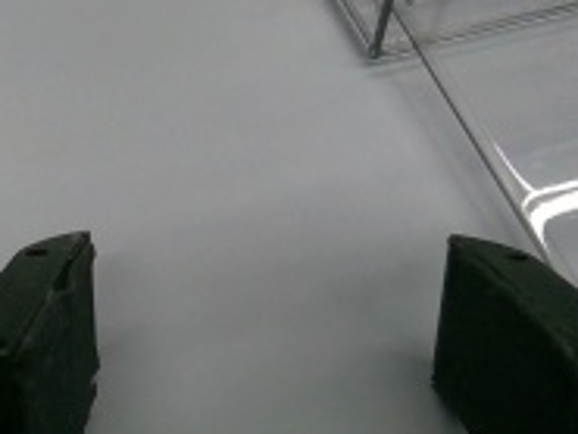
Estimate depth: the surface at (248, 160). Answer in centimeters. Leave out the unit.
13.0
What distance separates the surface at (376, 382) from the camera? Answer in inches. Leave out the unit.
4.3
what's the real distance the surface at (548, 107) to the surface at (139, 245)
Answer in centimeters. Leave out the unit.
8.6
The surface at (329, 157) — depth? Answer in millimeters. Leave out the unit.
132
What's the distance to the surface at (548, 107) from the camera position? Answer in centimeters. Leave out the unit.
14.4
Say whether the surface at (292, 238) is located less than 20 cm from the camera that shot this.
yes
